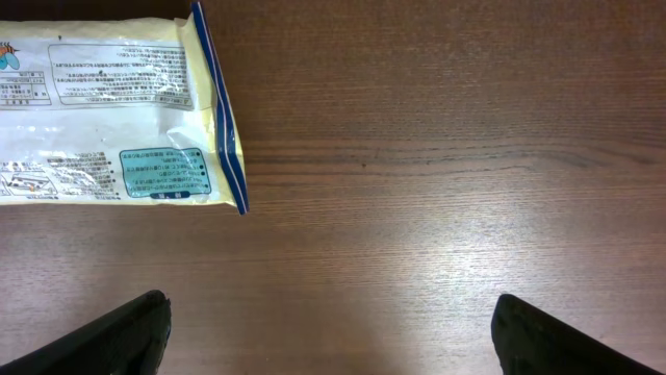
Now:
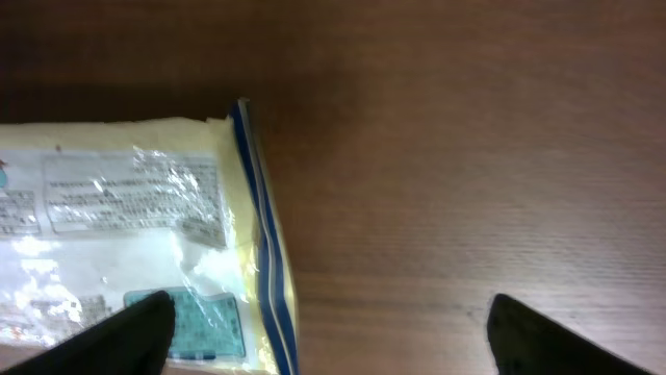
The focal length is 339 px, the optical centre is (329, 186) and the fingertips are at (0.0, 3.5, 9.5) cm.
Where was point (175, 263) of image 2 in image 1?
[156, 126]
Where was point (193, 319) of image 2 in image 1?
[171, 169]
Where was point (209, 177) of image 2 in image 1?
[178, 60]
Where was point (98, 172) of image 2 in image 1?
[94, 56]
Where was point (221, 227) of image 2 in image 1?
[189, 95]
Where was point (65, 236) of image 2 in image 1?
[70, 107]
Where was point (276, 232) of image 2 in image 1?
[227, 100]
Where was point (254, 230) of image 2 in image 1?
[212, 98]
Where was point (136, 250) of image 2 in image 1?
[126, 118]
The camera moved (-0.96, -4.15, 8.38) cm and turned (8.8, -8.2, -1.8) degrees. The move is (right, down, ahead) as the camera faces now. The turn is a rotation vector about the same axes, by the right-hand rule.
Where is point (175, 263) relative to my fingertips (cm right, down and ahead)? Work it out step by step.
Match in image 1: (156, 126)
Lens distortion: small
Without the rotation = (156, 126) rotated by (-8.8, 8.2, 1.8) degrees = (217, 176)
Disparity in y = 176 - 263 = -87 px
Pixels from centre = 176 - 186 = -10 px
Depth = (focal length * move down - pixels from centre * move ahead) / disparity = (339 * (-4.15) - (-10) * 8.38) / (-87) = (-1406.85 - (-83.8)) / (-87) = -1323.05 / (-87) = 15.2 cm
Right of the camera = (x - centre x) * depth / focal length = (175 - 329) * 15.2 / 339 = -6.9 cm
Down from the camera = (y - centre y) * depth / focal length = (263 - 186) * 15.2 / 339 = 3.5 cm
Offset = (right, down, depth) - fingertips = (-6.9, 3.5, 15.2) - (0.0, 3.5, 9.5) = (-6.9, 0.0, 5.7) cm
Between the fingers? no
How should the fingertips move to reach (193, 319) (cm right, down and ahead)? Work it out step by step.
Match in image 1: (171, 169)
Lens distortion: small
Without the rotation = (171, 169) rotated by (-8.8, 8.2, 1.8) degrees = (226, 217)
Disparity in y = 217 - 319 = -102 px
Pixels from centre = 217 - 186 = 31 px
Depth = (focal length * move down - pixels from centre * move ahead) / disparity = (339 * (-4.15) - 31 * 8.38) / (-102) = (-1406.85 - 259.78) / (-102) = -1666.63 / (-102) = 16.3 cm
Right of the camera = (x - centre x) * depth / focal length = (193 - 329) * 16.3 / 339 = -6.5 cm
Down from the camera = (y - centre y) * depth / focal length = (319 - 186) * 16.3 / 339 = 6.4 cm
Offset = (right, down, depth) - fingertips = (-6.5, 6.4, 16.3) - (0.0, 3.5, 9.5) = (-6.5, 2.9, 6.8) cm
Between the fingers? no
